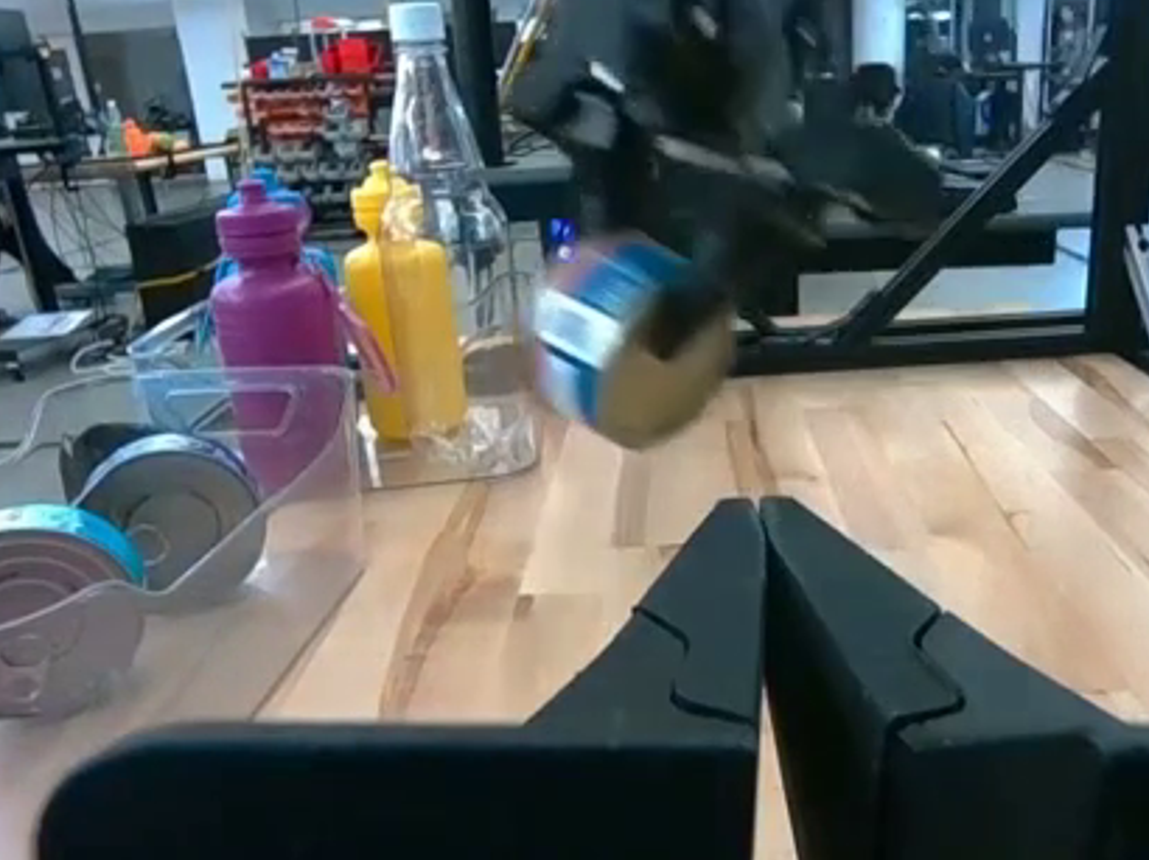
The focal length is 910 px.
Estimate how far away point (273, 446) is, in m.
0.524
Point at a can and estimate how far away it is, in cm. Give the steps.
Pixel: (26, 654)
Endpoints: (18, 508), (18, 715)
Size in the image = 715 - 508 = 207 px
Physical size: about 8.8 cm
Depth = focal length * physical size / size in the image = 910 * 8.8 / 207 = 38.7 cm
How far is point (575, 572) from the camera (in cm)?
47.7
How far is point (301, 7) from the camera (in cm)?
476.9
